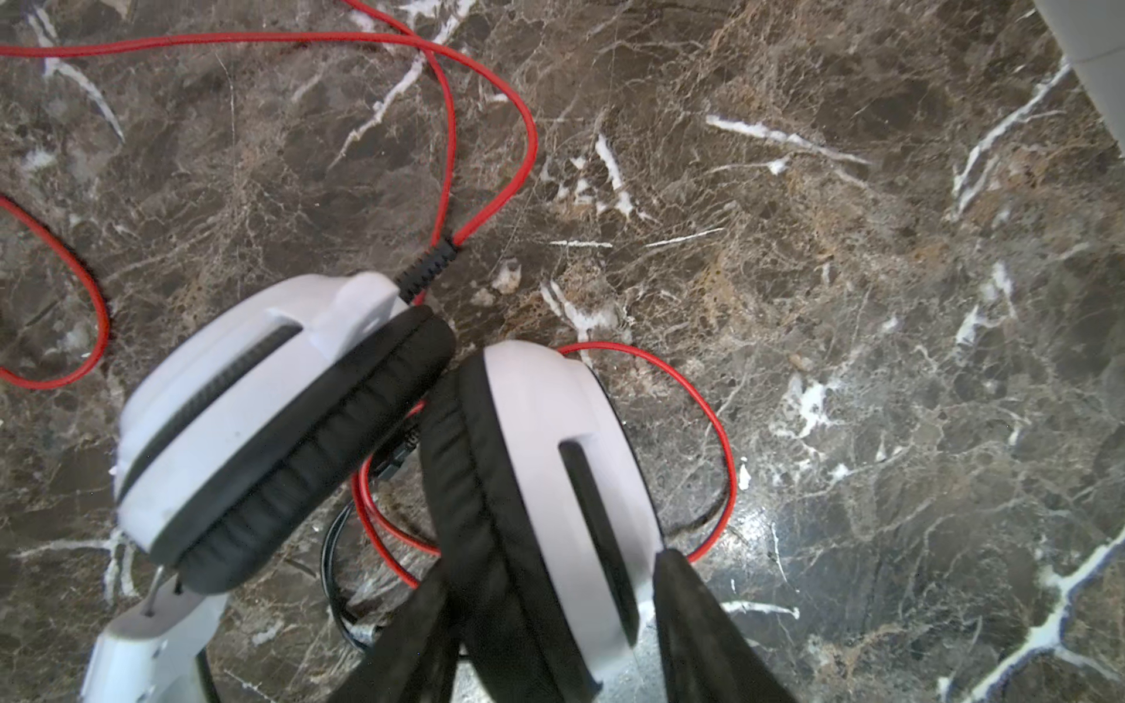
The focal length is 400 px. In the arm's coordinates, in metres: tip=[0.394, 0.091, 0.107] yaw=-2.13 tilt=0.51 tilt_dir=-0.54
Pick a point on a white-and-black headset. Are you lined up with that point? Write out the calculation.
White-and-black headset: at (244, 396)
Spot straight below the gripper: (557, 571)
Gap right in the picture ≈ -0.071 m
Gap up in the picture ≈ 0.040 m
Picture right, in the arm's axes = (cos(yaw), sin(yaw)) = (cos(-2.13), sin(-2.13)) = (-0.531, -0.848)
Picture up, in the arm's axes = (-sin(yaw), cos(yaw)) = (0.848, -0.531)
Move = gap right × picture right + gap up × picture up = -0.071 × (-0.531, -0.848) + 0.040 × (0.848, -0.531) = (0.072, 0.039) m
New position = tip + move = (0.394, 0.091) + (0.072, 0.039) = (0.466, 0.130) m
Distance to move = √(0.072² + 0.039²) = 0.082 m
Lined up (within 0.02 m)? 0.082 ≥ 0.02, so no
